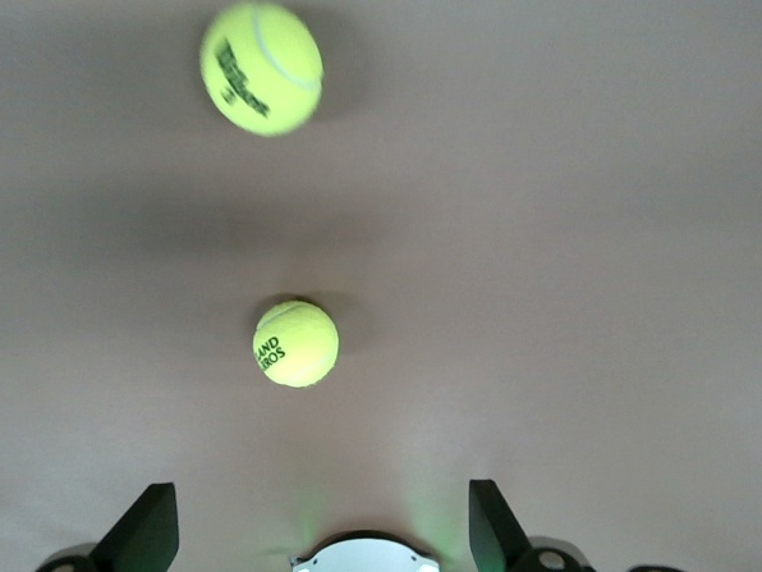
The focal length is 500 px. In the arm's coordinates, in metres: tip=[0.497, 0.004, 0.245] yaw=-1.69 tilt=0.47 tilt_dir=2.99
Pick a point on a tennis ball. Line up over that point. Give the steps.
Tennis ball: at (260, 60)
Going straight down, the gripper lands at: (342, 209)
Error right in the picture ≈ -0.039 m
Error up in the picture ≈ 0.107 m
Picture right, in the arm's axes = (cos(yaw), sin(yaw)) = (cos(-1.69), sin(-1.69)) = (-0.119, -0.993)
Picture up, in the arm's axes = (-sin(yaw), cos(yaw)) = (0.993, -0.119)
Move = error right * picture right + error up * picture up = -0.039 * (-0.119, -0.993) + 0.107 * (0.993, -0.119) = (0.111, 0.026) m
Goal = tip + move = (0.497, 0.004) + (0.111, 0.026) = (0.608, 0.030) m
Distance to move = sqrt(0.111^2 + 0.026^2) = 0.114 m
Lined up before the move (within 0.02 m)? 0.114 >= 0.02, so no
